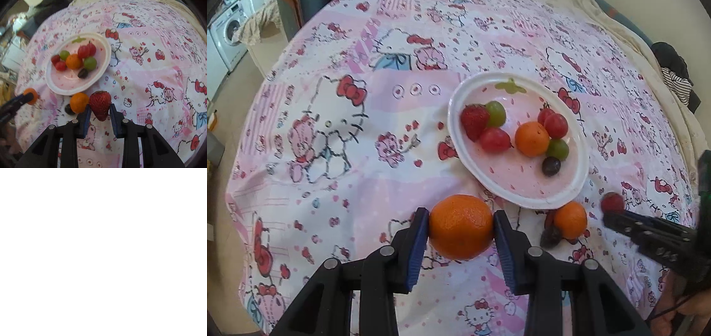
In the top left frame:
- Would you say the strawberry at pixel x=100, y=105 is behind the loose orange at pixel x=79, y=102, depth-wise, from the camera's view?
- No.
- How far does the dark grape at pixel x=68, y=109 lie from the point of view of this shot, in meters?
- About 0.150 m.
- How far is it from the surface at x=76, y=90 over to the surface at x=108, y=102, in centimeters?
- About 7.8 cm.
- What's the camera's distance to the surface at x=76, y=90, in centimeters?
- About 16.0 cm.
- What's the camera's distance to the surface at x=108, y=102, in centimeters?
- About 11.4 cm.
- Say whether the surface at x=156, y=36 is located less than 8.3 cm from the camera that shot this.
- No.
